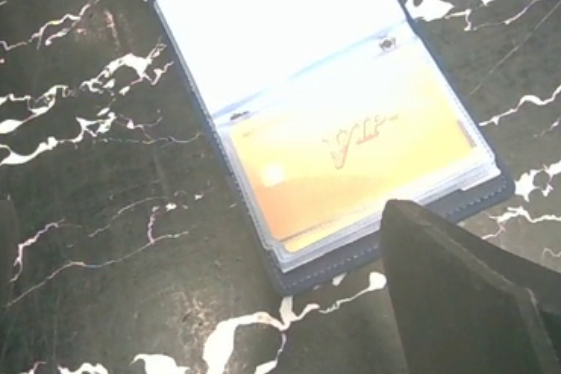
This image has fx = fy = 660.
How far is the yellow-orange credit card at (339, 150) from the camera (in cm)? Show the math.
True size ≈ 8.8 cm
Opposite edges: (254, 193), (448, 96)
Size in the image = √((448 - 254)² + (193 - 96)²) = 217 px
Depth = focal length · true size / size in the image = 660 · 8.8 / 217 = 26.8 cm
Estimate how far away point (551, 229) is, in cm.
25.3
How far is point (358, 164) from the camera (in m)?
0.265
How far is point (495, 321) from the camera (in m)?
0.091
